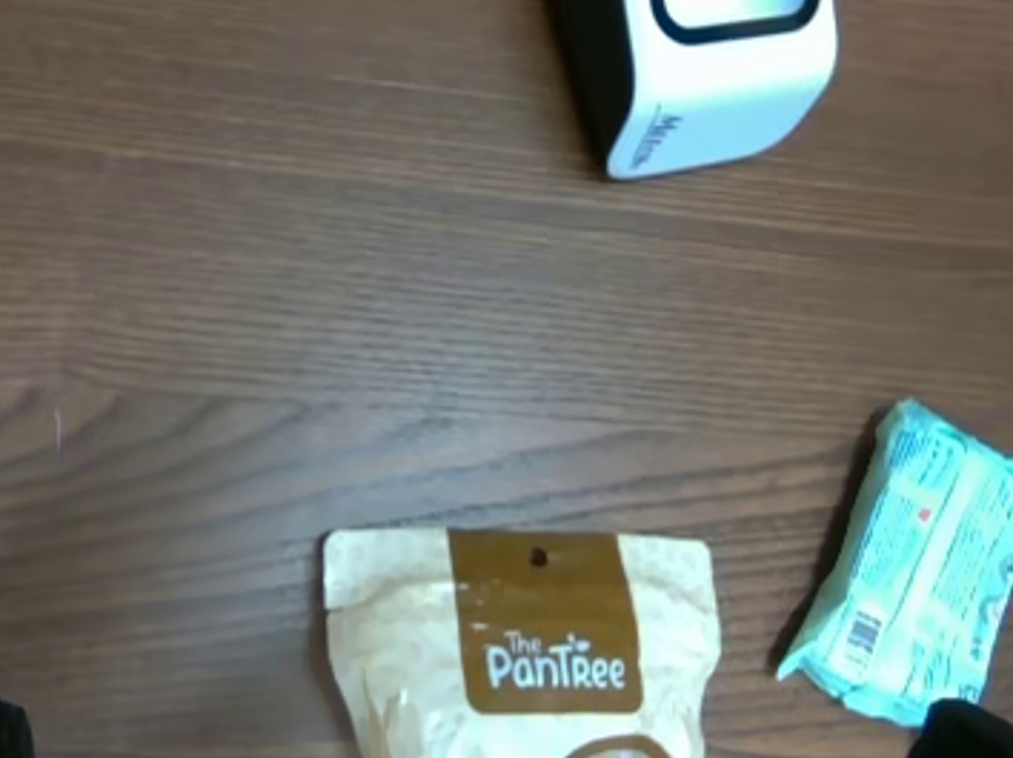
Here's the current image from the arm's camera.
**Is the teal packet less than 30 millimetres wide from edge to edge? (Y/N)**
N

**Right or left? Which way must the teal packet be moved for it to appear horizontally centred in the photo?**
left

